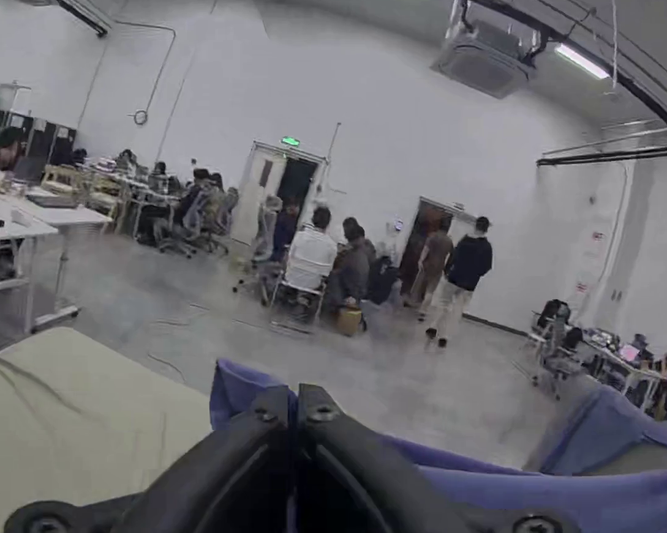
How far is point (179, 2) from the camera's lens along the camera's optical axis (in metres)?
5.939

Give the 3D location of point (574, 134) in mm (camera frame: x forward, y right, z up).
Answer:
(6666, 5816, 2918)

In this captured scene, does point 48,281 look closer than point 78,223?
No

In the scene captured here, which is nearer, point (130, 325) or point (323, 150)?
point (130, 325)

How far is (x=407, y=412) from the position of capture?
103.41 inches

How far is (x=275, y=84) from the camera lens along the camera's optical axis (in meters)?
6.418

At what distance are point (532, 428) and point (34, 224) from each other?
4232 millimetres

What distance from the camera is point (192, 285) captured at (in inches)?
143.76

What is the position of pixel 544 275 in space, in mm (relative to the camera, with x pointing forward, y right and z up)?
(7187, 4853, -296)

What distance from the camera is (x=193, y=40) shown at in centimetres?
614.8

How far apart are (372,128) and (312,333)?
4.684m

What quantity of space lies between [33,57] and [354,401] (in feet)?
36.177

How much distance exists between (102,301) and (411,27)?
7150mm

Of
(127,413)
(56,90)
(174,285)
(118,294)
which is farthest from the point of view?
(56,90)

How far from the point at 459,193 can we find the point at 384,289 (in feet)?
12.043

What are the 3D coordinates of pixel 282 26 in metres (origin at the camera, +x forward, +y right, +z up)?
(6.180, -0.954, 5.101)

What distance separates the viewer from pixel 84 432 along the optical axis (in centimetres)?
71.0

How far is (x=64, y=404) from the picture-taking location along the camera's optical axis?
0.754 m

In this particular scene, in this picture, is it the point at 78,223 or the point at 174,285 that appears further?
the point at 174,285

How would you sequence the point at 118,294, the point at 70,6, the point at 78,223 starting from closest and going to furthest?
1. the point at 78,223
2. the point at 118,294
3. the point at 70,6

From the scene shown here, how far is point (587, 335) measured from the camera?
183.61 inches

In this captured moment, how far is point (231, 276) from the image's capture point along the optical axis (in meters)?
4.551

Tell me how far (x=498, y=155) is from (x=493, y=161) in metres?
0.199
